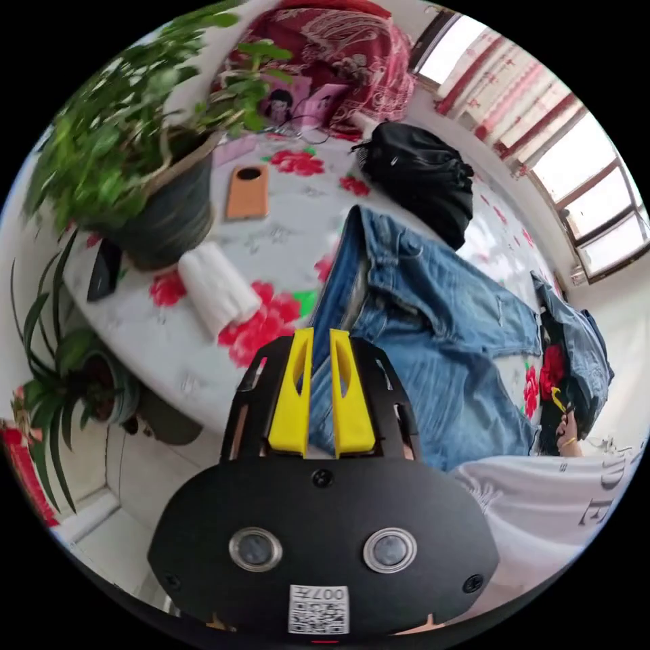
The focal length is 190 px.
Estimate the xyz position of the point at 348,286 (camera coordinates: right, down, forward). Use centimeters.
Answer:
(3.8, -7.9, 32.8)

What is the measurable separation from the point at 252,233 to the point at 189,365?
0.812ft

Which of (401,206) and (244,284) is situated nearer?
(244,284)

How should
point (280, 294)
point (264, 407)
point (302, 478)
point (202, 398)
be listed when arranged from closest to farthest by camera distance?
point (302, 478), point (264, 407), point (202, 398), point (280, 294)

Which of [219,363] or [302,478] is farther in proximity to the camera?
[219,363]

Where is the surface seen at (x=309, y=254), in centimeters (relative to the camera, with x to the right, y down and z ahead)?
(-3.2, -13.4, 32.0)

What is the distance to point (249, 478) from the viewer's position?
0.044m

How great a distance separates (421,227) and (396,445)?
53.8 cm

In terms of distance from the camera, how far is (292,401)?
0.247 ft

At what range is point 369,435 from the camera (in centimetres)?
6.4

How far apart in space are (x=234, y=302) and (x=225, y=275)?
0.047 m

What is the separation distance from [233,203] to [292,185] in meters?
0.141

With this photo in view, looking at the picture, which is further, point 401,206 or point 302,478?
point 401,206

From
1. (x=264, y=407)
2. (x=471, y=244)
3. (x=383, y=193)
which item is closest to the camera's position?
(x=264, y=407)

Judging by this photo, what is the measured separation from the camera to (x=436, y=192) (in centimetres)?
37.2

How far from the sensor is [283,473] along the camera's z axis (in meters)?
0.046

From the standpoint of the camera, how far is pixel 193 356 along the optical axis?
234 millimetres

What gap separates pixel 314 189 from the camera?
0.362 meters

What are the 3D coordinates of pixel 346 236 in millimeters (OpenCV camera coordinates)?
(38, -183, 344)

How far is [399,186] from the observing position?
14.87 inches

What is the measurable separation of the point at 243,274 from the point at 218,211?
16.4 cm

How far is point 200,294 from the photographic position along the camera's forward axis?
9.02 inches

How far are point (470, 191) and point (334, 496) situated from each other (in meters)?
0.730
